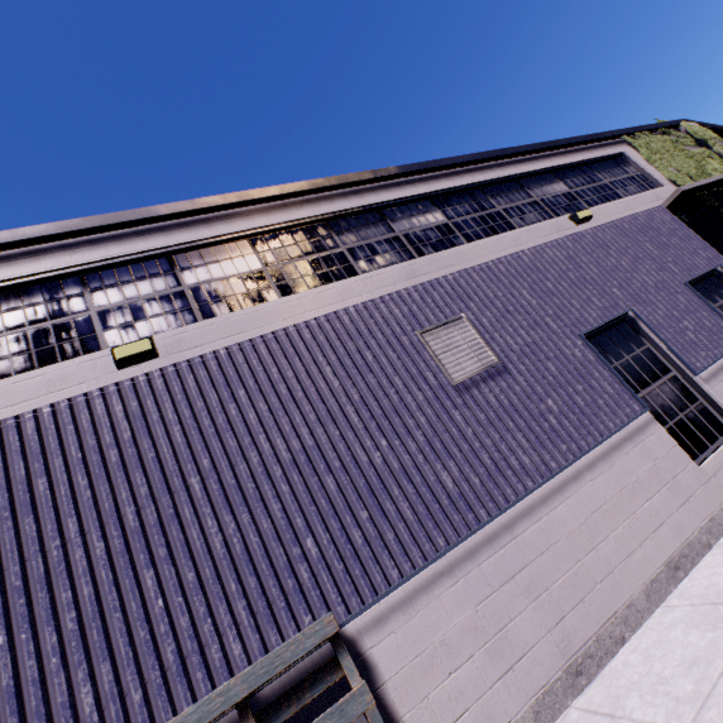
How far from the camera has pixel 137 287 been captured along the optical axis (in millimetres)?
5696

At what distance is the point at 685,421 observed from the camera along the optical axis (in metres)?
6.70

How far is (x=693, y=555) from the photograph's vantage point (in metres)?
5.35

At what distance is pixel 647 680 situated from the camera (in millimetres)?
3907

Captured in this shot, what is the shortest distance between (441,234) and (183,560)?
666cm

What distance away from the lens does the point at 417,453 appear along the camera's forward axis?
5216 mm

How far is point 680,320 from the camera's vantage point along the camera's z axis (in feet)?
25.5

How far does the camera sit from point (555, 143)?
10.1 m

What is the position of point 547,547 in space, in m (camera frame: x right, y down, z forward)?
(2.23, 2.23, 4.97)

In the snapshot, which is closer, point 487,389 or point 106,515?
point 106,515

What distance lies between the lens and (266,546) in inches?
170

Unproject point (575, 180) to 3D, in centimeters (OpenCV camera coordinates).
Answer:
(532, -453, 997)

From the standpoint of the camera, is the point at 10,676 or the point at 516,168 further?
the point at 516,168

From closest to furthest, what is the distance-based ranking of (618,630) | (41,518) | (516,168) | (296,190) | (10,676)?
1. (10,676)
2. (41,518)
3. (618,630)
4. (296,190)
5. (516,168)

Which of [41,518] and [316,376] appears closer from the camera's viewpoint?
[41,518]

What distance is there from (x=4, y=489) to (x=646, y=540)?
739 centimetres

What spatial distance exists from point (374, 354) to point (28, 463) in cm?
417

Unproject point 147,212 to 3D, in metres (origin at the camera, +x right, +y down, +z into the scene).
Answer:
(-3.28, -2.28, 6.06)

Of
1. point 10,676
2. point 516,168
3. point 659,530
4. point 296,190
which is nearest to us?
point 10,676

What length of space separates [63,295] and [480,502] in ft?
20.0

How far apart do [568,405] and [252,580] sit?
4.91 meters

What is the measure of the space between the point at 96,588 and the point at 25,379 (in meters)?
2.48

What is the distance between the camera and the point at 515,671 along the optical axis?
4.25m
